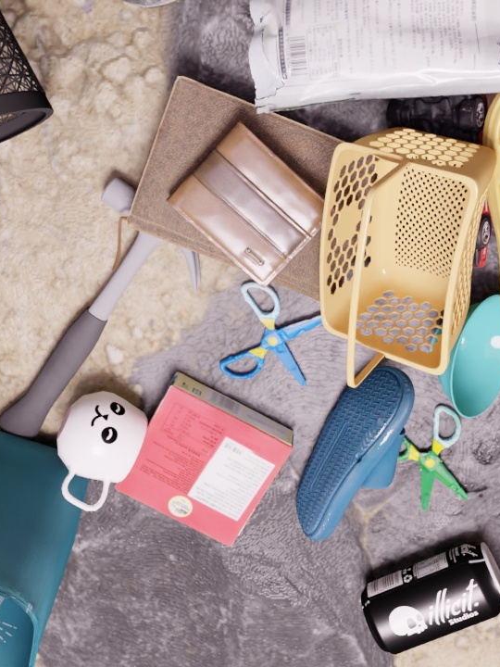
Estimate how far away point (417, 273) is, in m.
0.638
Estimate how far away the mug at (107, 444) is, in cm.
86.2
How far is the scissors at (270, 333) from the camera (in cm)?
86.4
